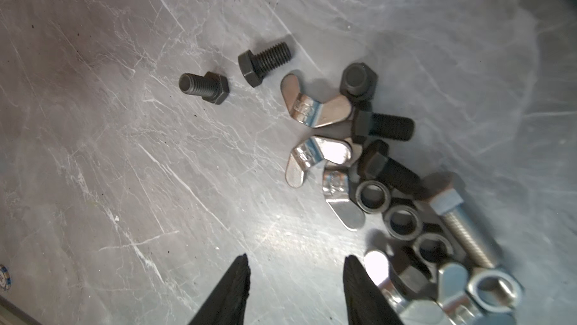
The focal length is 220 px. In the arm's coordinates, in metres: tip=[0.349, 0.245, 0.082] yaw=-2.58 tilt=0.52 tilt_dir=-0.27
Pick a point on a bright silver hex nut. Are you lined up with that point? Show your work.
Bright silver hex nut: pixel (493, 288)
Where the gripper would land: (326, 209)
Error right in the image ≈ 0.098 m
Error up in the image ≈ -0.027 m
Image right, in the arm's axes = (cos(yaw), sin(yaw)) = (cos(-2.58), sin(-2.58)) = (-0.846, -0.533)
Image up, in the arm's axes = (-sin(yaw), cos(yaw)) = (0.533, -0.846)
Move = error right × image right + error up × image up = 0.098 × (-0.846, -0.533) + (-0.027) × (0.533, -0.846) = (-0.097, -0.029) m
Goal = tip + move = (0.349, 0.245) + (-0.097, -0.029) = (0.252, 0.216) m
Length of the move = √((-0.097)² + (-0.029)²) = 0.101 m
Lined up (within 0.02 m)? 0.101 ≥ 0.02, so no
